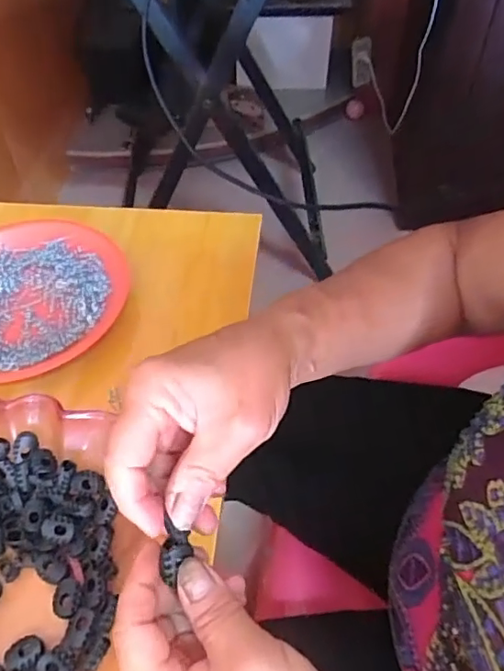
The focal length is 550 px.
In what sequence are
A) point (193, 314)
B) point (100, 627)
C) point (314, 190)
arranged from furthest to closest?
point (314, 190)
point (193, 314)
point (100, 627)

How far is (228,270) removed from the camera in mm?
513

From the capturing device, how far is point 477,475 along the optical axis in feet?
0.944

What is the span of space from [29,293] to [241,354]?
330 mm

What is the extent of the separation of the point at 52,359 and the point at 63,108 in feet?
4.405

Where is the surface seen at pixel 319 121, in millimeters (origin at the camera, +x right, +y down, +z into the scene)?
(168, -557, 1451)

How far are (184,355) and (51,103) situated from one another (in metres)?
1.537

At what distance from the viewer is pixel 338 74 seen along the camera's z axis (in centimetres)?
145.1

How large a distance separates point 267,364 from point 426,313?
0.157 meters

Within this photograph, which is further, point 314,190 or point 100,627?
point 314,190

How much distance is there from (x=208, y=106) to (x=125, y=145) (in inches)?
25.46

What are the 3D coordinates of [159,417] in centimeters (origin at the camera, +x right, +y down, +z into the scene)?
(-4.3, 3.7, 24.7)

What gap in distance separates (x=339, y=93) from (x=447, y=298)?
4.090ft

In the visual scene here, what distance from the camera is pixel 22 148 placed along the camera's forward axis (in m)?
1.570

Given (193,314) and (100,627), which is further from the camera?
(193,314)

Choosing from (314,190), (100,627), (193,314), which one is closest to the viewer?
(100,627)

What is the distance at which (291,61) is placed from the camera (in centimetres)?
147.5

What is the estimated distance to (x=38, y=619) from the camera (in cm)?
33.6

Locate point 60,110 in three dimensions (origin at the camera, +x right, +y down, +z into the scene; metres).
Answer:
(-0.558, -0.650, 1.552)

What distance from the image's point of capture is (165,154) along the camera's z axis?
1.440 metres

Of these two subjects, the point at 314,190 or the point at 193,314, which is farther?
the point at 314,190

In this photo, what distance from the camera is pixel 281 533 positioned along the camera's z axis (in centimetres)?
55.1

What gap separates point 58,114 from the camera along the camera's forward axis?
61.52 inches
